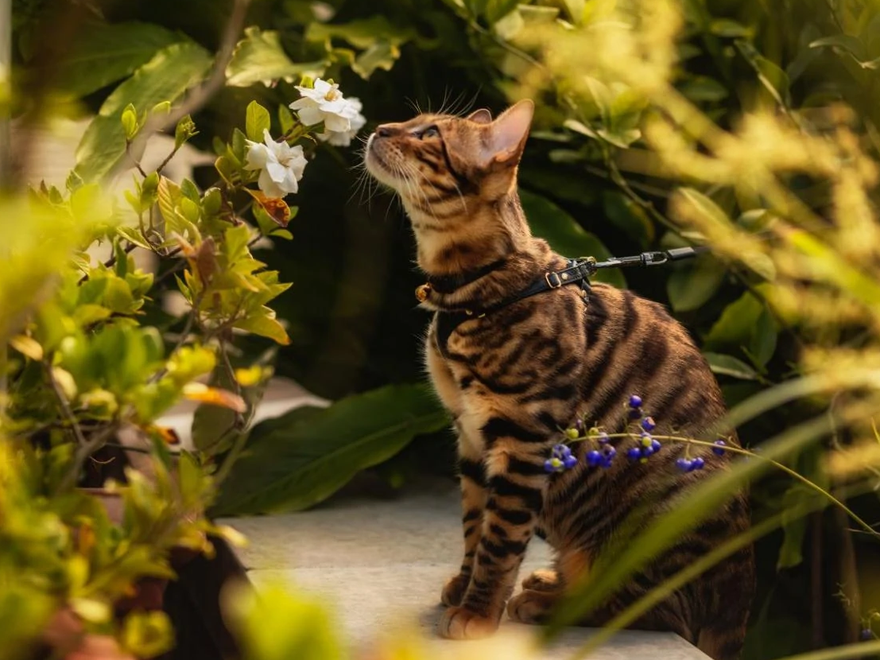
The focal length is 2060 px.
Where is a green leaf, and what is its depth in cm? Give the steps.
Location: (326, 447)
Opposite edges: (211, 510), (434, 399)
Size in pixels = √((434 − 211)² + (510 − 399)²) = 249 px
Actual size ≈ 18.2 cm
Distance = focal length × actual size / size in pixels = 2060 × 18.2 / 249 = 150.6 cm
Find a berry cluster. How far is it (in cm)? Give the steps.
Location: (633, 448)
Opposite edges: (553, 447), (723, 440)
Size in pixels = √((723 − 553)² + (447 − 440)²) = 170 px
Actual size ≈ 10.3 cm
Distance = focal length × actual size / size in pixels = 2060 × 10.3 / 170 = 124.8 cm
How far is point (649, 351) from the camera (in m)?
1.380
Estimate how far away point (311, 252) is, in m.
1.611
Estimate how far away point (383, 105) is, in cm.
163.9
